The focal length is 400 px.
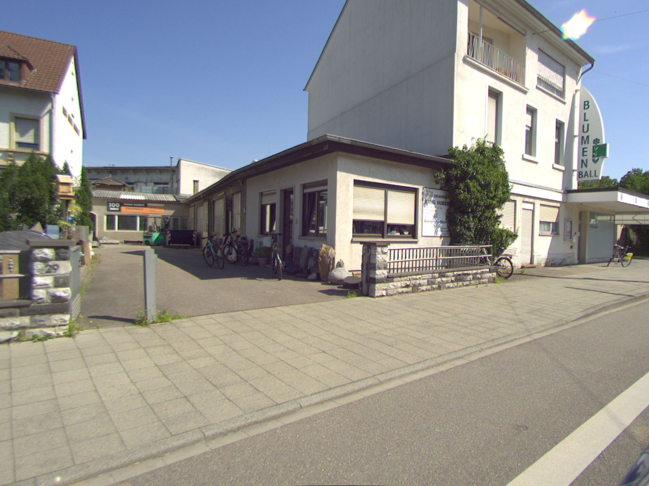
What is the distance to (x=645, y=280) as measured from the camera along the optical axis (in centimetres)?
1356

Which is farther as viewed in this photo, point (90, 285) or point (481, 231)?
point (481, 231)

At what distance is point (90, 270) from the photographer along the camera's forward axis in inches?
455

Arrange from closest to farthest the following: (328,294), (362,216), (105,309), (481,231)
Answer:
(105,309)
(328,294)
(362,216)
(481,231)

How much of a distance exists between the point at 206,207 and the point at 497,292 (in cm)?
1743

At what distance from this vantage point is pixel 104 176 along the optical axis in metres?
39.3

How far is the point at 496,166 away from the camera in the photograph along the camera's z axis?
14836 mm

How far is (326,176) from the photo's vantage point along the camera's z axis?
10007 millimetres

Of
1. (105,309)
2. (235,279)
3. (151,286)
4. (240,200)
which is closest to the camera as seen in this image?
(105,309)

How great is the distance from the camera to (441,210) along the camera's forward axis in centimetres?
1275

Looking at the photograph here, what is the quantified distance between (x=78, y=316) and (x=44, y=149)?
21.3 meters

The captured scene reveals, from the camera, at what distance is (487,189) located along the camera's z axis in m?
13.4

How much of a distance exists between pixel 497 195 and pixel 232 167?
370 inches

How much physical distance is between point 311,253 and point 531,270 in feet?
32.0

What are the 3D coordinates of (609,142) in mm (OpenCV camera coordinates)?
(13377, -4544, 18198)

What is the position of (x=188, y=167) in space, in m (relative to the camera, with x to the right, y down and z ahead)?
(-12.81, -6.85, 38.54)

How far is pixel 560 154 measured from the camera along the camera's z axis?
18354 millimetres

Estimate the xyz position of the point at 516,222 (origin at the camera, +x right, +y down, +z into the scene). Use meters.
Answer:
(7.76, -0.78, 15.90)

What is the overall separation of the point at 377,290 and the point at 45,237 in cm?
944

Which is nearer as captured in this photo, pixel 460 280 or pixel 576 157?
pixel 460 280

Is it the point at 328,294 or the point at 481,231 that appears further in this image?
the point at 481,231

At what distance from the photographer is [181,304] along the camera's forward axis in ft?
23.0

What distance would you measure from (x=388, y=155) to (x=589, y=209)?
15898 millimetres
